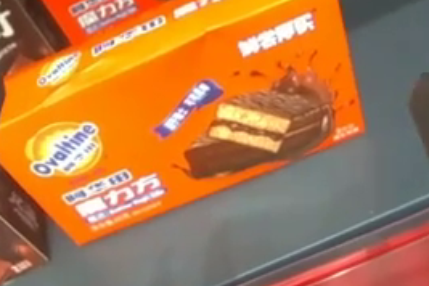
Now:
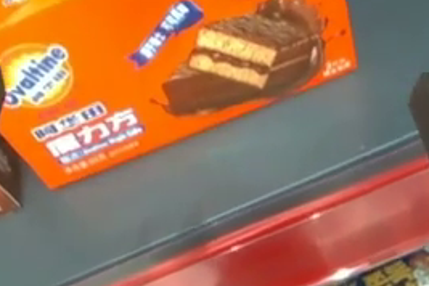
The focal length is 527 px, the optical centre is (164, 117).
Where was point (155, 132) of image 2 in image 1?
[176, 193]
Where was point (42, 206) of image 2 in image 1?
[69, 260]
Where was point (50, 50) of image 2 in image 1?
[82, 127]
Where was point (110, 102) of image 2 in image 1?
[135, 168]
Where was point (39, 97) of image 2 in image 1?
[70, 166]
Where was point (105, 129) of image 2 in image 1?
[130, 192]
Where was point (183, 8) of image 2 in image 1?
[205, 87]
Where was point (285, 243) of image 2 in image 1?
out of view
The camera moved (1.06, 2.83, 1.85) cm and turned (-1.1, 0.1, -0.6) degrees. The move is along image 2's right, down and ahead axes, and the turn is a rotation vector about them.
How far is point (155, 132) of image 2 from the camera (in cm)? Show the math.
Same point in image 1: (176, 193)
Lens distortion: small
Without the rotation = (176, 193) rotated by (1.1, -0.1, 0.6) degrees = (174, 183)
Disparity in y = 183 - 132 = 51 px
Pixels from centre = 183 - 117 = 66 px
Depth = (focal length * move down - pixels from centre * move ahead) / disparity = (527 * 2.83 - 66 * 1.85) / 51 = (1491.41 - 122.1) / 51 = 1369.31 / 51 = 26.8 cm
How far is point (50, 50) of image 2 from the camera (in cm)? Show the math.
Same point in image 1: (82, 127)
Lens distortion: small
Without the rotation = (82, 127) rotated by (1.1, -0.1, 0.6) degrees = (81, 116)
Disparity in y = 116 - 50 = 66 px
Pixels from centre = 116 - 117 = -1 px
Depth = (focal length * move down - pixels from centre * move ahead) / disparity = (527 * 2.83 - (-1) * 1.85) / 66 = (1491.41 - (-1.85)) / 66 = 1493.26 / 66 = 22.6 cm
